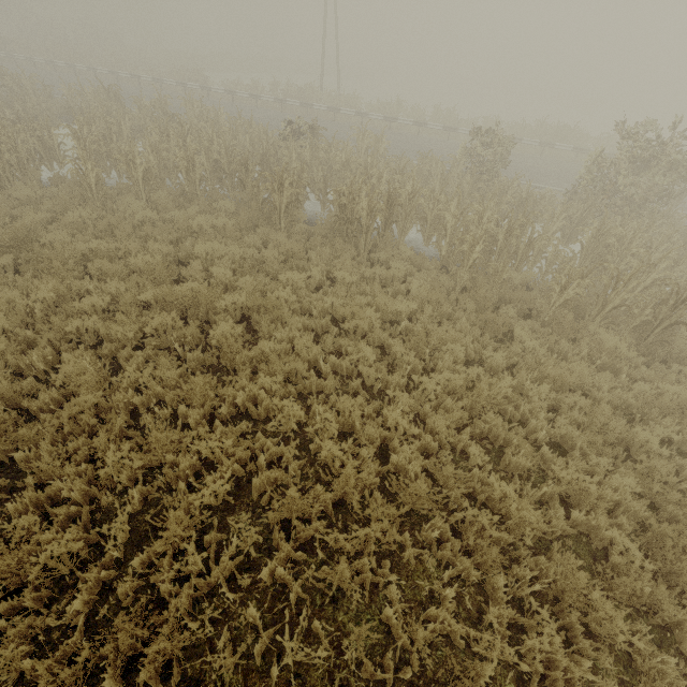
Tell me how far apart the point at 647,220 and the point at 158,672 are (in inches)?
558

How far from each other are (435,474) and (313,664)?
2.48 meters

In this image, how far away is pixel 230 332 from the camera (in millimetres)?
6551

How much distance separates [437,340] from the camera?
23.2ft

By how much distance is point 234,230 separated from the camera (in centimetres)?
929

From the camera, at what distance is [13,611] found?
134 inches

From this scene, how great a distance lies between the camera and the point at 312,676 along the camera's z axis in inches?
130

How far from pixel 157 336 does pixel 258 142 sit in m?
10.7

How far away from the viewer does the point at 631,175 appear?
36.7 ft

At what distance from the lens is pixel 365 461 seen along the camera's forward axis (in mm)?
4773

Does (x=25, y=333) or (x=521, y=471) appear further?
(x=25, y=333)

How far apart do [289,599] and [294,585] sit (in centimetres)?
13

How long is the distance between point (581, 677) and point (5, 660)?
5.47 meters

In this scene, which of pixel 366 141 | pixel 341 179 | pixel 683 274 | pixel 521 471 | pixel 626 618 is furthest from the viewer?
pixel 366 141

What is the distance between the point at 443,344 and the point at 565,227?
28.4ft

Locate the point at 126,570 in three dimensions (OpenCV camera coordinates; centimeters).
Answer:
(-239, 250, 378)

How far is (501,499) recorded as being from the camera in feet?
15.1

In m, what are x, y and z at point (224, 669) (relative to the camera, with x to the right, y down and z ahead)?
(-1.08, 2.97, 3.13)

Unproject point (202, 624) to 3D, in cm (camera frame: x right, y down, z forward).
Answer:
(-144, 286, 351)

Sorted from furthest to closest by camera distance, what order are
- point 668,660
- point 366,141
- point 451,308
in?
point 366,141, point 451,308, point 668,660

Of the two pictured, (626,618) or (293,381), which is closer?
(626,618)

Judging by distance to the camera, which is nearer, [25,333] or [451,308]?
[25,333]

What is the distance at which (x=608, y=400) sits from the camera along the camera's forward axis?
251 inches
